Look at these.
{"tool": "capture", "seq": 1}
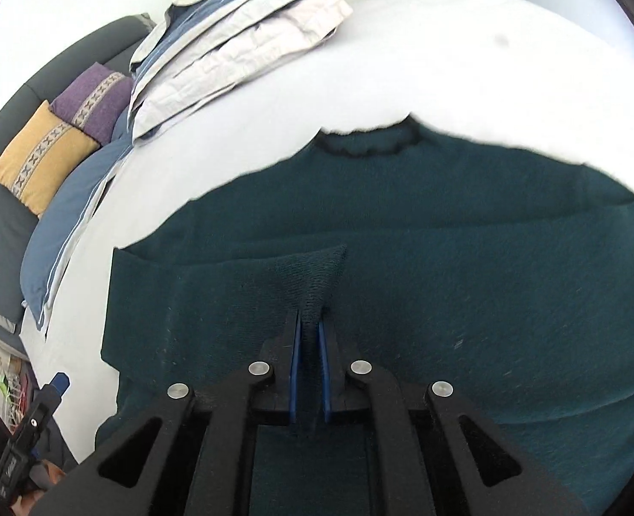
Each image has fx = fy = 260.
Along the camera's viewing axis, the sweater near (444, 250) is 14.6 cm out.
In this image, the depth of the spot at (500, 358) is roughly 10.7 cm.
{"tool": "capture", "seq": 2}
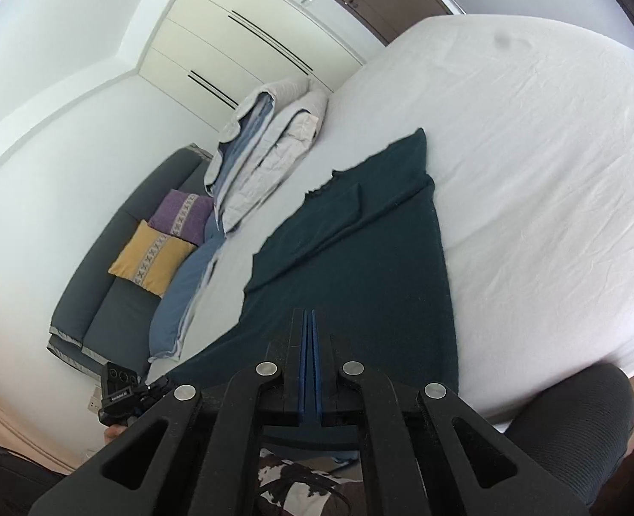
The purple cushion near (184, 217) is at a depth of 150.1 cm.
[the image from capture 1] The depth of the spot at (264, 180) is 24.5 cm.
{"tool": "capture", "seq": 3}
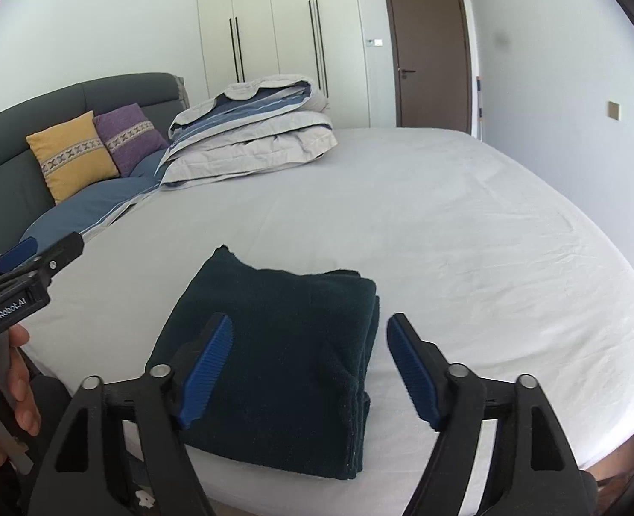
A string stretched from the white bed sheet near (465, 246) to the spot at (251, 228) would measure 42.6 cm.
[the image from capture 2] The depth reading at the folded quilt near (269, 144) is 100.4 cm.
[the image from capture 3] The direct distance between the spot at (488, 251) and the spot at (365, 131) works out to 115.3 cm.
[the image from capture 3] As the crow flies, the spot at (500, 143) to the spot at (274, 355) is 262.7 cm.
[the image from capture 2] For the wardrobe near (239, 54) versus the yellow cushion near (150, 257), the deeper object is the wardrobe.
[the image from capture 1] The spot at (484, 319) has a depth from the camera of 12.0 cm.
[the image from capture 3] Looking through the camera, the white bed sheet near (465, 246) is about 41.3 cm away.
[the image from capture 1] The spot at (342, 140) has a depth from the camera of 23.1 cm.
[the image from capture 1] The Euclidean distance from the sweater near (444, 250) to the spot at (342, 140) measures 14.6 cm.
